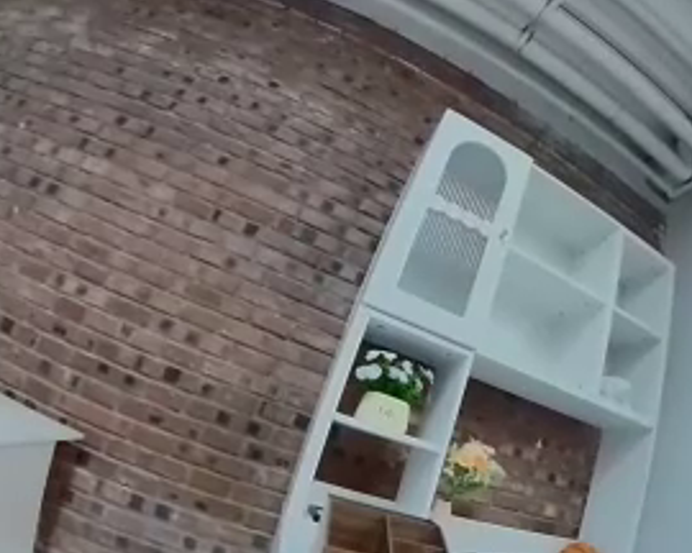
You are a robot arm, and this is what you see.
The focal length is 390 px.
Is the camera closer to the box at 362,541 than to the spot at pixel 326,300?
yes

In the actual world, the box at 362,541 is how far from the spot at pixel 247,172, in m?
about 1.126 metres

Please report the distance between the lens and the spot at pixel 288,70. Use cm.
about 147.6 centimetres

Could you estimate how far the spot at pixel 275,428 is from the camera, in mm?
about 1062 millimetres

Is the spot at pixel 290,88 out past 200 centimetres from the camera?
no

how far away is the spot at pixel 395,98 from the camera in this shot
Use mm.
about 1531 millimetres

